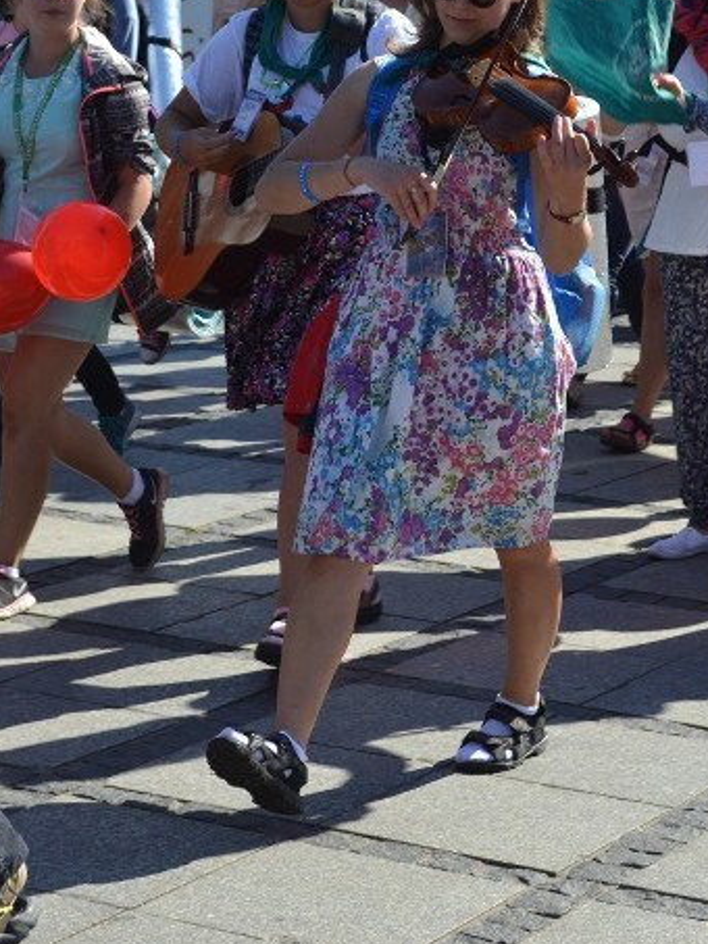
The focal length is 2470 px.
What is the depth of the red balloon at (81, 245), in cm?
617.6
